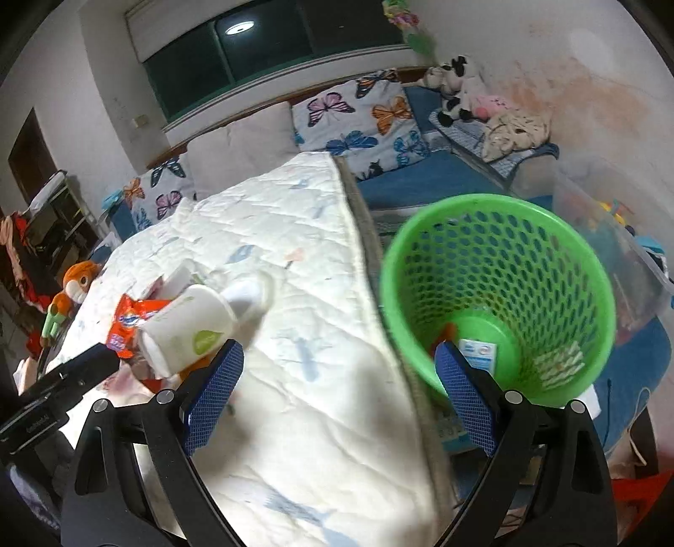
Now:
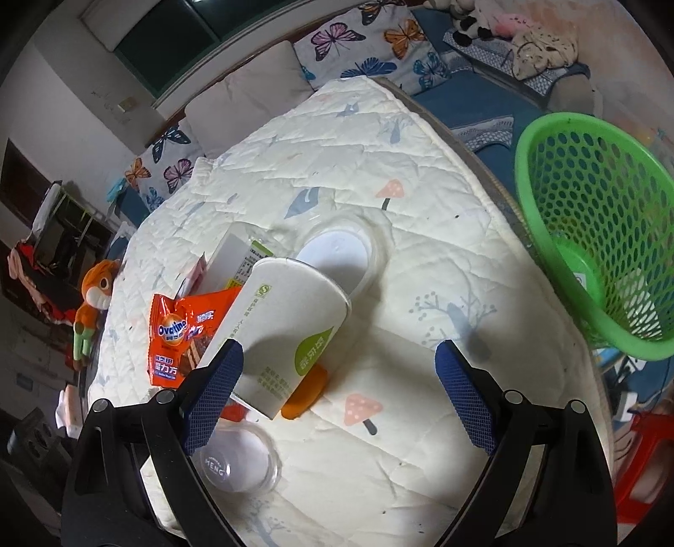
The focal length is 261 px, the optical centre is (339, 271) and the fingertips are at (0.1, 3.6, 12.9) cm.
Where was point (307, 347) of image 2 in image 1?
[202, 336]
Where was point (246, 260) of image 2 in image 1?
[187, 285]
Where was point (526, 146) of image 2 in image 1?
[413, 224]
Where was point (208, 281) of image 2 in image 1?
[162, 295]
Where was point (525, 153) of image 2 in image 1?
[408, 231]
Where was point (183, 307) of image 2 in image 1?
[140, 306]
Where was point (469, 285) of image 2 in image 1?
[319, 327]
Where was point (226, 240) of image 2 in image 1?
[180, 269]
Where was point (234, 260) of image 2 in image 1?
[180, 284]
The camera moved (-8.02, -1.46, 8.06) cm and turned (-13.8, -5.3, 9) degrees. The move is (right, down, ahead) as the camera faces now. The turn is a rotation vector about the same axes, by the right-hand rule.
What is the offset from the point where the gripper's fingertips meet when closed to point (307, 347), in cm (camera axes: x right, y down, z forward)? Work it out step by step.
Match in image 1: (202, 336)
Lens distortion: too large to triangulate
Depth: about 13.5 cm
Right of the camera: about -1.7 cm
Down from the camera: about 4.1 cm
From the fingertips = (right, down, depth) - fingertips = (-1.7, 4.1, 13.5) - (0.1, 3.6, 12.9) = (-1.8, 0.5, 0.6) cm
Would closing now pinch that exact spot? yes
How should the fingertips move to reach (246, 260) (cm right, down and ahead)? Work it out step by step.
Match in image 1: (187, 285)
Lens distortion: too large to triangulate
Depth: about 21.3 cm
Right of the camera: about -7.9 cm
Down from the camera: about -0.9 cm
From the fingertips = (right, down, depth) - fingertips = (-7.9, -0.9, 21.3) - (0.1, 3.6, 12.9) = (-8.0, -4.5, 8.4) cm
Would closing now pinch that exact spot? no
